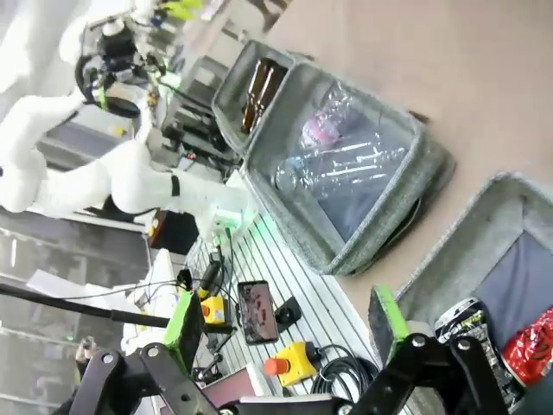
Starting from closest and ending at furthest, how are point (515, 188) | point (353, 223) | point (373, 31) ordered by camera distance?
point (515, 188), point (353, 223), point (373, 31)

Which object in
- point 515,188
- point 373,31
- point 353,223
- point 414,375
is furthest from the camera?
point 373,31

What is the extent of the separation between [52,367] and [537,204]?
124.17 inches

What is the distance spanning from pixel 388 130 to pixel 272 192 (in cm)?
21.1

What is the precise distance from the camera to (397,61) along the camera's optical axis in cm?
45.9

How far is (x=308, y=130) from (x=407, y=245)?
0.249m

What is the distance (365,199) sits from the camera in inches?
17.31

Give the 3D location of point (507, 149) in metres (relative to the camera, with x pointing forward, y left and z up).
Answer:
(0.297, -0.274, 0.077)

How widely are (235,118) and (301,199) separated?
0.392m

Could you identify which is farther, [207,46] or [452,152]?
[207,46]

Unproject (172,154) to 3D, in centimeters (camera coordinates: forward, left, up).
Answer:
(246.6, 86.6, 48.9)

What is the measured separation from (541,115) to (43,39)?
4463 millimetres

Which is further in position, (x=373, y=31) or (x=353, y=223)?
(x=373, y=31)

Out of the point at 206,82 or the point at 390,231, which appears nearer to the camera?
the point at 390,231

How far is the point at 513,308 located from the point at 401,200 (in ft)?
0.580

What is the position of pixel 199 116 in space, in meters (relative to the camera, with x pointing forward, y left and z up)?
(2.267, 0.595, 0.741)

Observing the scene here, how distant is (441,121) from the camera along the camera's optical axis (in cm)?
37.8

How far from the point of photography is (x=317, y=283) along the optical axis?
2.196 feet

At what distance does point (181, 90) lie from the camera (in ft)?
6.488

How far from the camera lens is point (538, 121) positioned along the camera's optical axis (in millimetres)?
266

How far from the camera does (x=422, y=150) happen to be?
1.000ft

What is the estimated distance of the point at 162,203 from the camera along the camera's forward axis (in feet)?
2.714

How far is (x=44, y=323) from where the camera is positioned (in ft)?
7.093
